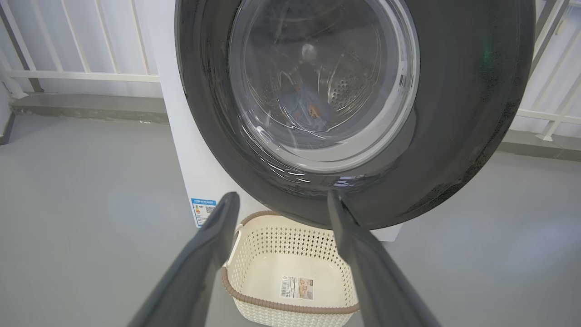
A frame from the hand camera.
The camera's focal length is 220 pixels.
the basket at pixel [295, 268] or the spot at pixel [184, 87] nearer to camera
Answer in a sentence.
The spot at pixel [184, 87] is closer.
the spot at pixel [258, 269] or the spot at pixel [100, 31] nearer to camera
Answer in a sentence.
The spot at pixel [258, 269] is closer.
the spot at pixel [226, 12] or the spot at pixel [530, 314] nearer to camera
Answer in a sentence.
The spot at pixel [226, 12] is closer.
